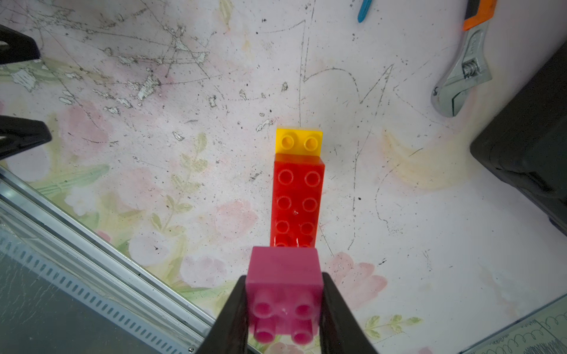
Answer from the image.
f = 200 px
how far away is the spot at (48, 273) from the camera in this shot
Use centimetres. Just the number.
32.0

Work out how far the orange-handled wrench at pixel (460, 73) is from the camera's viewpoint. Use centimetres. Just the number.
21.4

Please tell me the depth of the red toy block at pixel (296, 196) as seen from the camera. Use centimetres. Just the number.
12.6

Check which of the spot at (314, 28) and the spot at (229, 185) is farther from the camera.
spot at (229, 185)

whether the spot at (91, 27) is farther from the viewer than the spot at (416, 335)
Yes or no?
no

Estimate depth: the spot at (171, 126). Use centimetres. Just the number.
25.1

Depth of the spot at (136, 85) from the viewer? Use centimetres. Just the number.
23.7

